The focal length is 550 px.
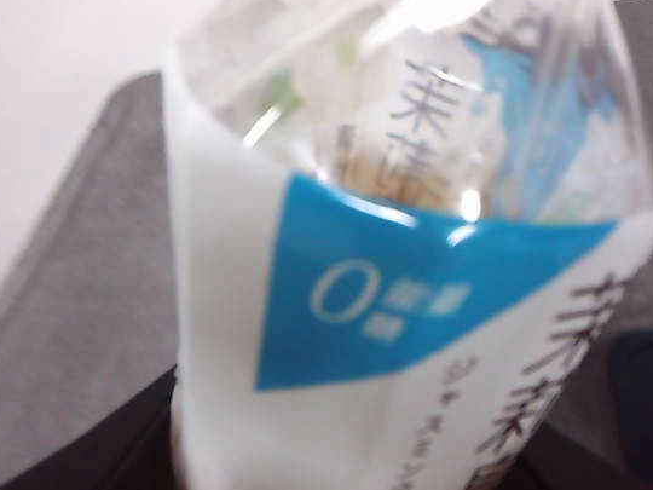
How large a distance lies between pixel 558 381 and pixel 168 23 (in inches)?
28.62

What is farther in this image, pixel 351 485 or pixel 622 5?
pixel 622 5

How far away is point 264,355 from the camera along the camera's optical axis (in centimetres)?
6.0

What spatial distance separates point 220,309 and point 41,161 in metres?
0.844

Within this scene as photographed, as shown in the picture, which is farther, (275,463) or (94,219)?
(94,219)

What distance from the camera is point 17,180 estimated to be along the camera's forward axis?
0.814 m

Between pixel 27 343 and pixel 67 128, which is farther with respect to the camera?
pixel 67 128

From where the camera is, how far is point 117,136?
28.51 inches

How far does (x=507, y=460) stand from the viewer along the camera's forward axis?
0.274ft

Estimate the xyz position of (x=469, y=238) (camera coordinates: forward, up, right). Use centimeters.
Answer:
(5.3, 0.1, 1.4)

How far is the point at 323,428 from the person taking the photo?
6.1 cm

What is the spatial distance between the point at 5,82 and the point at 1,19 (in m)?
0.084

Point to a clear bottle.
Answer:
(406,261)

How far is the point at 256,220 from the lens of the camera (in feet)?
0.213

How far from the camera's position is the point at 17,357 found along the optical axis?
20.62 inches

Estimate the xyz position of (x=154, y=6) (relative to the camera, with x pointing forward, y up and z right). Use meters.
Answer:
(0.676, 0.295, -0.213)

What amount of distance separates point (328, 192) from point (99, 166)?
2.204 ft

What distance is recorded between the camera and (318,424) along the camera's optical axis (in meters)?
0.061
